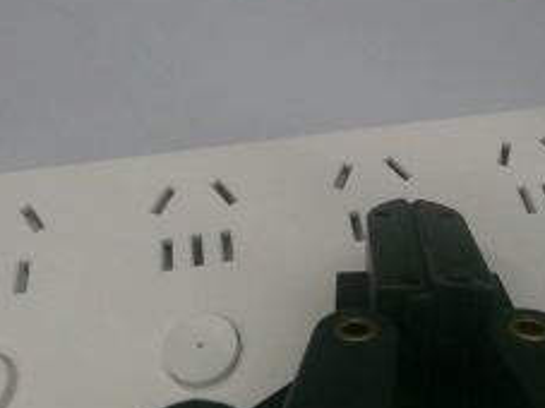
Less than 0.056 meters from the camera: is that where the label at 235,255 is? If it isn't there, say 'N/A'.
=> N/A
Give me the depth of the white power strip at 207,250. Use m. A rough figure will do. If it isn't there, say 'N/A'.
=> 0.12
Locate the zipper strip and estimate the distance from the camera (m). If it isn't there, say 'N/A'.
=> N/A
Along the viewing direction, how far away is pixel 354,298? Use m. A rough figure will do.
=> 0.09
